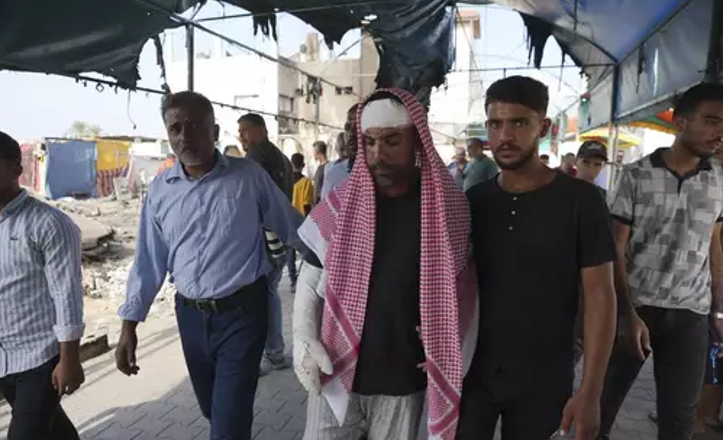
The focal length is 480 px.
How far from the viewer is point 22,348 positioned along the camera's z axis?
2.16m

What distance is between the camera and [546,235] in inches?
63.2

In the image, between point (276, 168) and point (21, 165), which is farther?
point (276, 168)

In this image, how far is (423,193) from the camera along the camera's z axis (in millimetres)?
1692

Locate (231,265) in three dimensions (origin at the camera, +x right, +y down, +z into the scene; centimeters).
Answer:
(-61, 22, 232)

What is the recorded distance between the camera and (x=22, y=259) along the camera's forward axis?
2.13 meters

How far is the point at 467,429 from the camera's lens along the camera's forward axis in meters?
1.73

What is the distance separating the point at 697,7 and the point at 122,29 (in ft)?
13.9

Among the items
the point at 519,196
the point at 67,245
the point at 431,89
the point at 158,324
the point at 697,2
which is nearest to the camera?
the point at 519,196

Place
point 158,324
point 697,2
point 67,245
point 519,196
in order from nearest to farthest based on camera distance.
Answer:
point 519,196, point 67,245, point 697,2, point 158,324

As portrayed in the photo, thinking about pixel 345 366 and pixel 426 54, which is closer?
pixel 345 366

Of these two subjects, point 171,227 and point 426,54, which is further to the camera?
point 426,54

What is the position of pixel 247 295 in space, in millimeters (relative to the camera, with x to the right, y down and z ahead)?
(-538, 362, 2315)

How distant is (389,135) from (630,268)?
1.40 metres

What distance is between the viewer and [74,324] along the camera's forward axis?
2.16 m

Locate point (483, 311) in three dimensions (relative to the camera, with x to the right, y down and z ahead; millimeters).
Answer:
(446, 336, 1742)

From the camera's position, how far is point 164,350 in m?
4.71

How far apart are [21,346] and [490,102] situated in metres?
2.20

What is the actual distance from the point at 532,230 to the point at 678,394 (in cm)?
119

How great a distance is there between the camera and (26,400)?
7.05ft

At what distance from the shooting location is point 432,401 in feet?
5.57

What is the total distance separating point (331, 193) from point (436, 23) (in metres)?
4.52

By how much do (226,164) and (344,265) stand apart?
106cm
